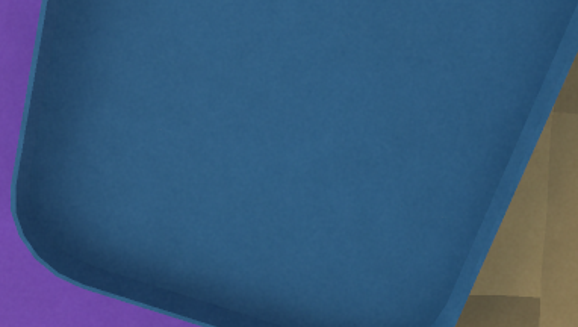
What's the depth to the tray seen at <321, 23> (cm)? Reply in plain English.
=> Approximately 31.0 cm.
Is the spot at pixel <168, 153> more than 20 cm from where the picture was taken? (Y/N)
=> Y
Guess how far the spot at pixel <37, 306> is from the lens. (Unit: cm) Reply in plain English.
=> I'd estimate 38.4 cm.
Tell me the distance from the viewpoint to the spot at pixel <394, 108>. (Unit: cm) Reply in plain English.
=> 32.2 cm.
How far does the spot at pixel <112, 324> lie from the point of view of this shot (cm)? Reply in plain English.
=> 38.4 cm, roughly.
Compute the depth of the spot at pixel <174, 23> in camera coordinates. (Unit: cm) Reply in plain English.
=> Around 31.6 cm.
